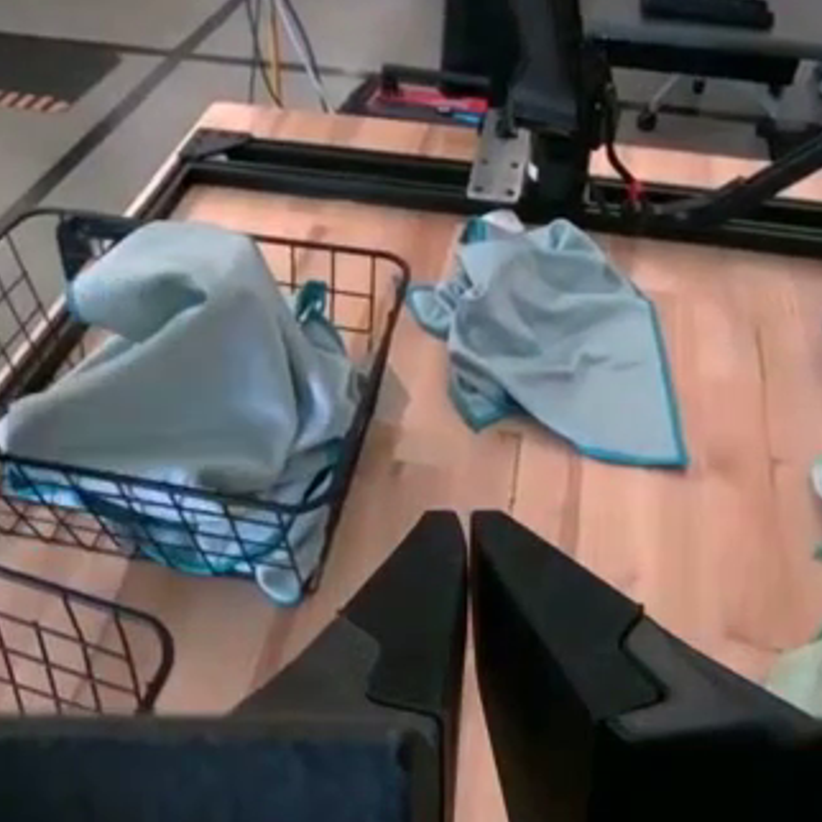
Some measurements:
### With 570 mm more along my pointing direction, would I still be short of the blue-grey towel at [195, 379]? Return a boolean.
False

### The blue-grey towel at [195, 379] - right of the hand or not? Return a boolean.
False

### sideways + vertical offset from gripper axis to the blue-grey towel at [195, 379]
Left: 114 mm, down: 80 mm

